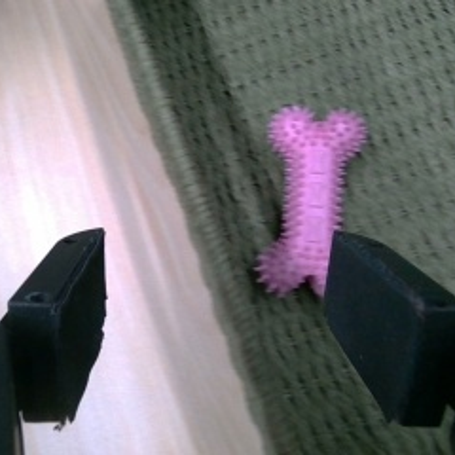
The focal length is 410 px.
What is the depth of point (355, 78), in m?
0.285
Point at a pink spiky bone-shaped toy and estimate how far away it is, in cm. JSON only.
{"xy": [317, 145], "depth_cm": 24.7}
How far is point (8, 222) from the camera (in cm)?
29.1
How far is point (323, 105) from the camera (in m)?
0.283
